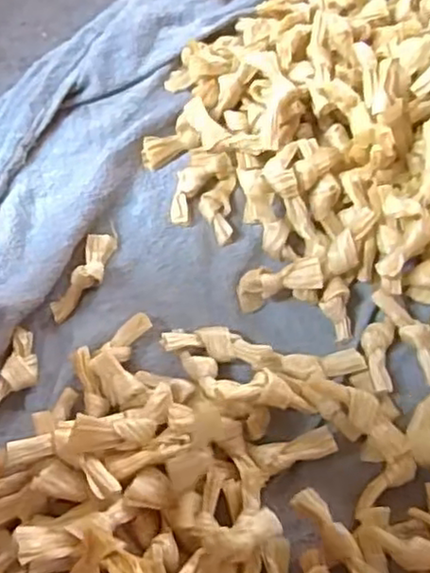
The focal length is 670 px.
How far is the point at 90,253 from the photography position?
0.515 metres

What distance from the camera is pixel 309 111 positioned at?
1.799 feet

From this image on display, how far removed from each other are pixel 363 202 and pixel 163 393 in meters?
0.202

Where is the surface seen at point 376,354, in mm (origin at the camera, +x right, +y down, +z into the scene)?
(113, 48, 466)

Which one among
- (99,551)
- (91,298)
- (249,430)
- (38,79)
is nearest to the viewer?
(99,551)

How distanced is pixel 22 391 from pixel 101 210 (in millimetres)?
153

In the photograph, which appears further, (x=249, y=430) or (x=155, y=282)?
(x=155, y=282)

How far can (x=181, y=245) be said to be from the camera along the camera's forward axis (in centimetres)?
52.7

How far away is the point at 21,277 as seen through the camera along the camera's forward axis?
51.5 centimetres

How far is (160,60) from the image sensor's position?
60.3cm

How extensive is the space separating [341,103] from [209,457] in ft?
0.908

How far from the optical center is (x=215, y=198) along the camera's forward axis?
1.736 feet

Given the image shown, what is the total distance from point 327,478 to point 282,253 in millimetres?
171

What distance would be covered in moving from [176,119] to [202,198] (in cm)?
7.5

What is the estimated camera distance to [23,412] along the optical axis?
1.524 ft

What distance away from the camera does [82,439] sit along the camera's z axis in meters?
0.406

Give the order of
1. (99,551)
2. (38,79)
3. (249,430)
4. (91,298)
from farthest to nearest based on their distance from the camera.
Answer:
(38,79) → (91,298) → (249,430) → (99,551)

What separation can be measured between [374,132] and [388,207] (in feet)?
0.221

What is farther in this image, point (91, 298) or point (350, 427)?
point (91, 298)

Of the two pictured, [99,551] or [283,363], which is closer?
[99,551]

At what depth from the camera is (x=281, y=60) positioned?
53.4cm

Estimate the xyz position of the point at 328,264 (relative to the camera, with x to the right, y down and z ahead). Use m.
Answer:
(0.081, -0.015, 0.487)

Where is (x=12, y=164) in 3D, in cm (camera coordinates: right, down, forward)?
(-16.4, -9.6, 55.8)
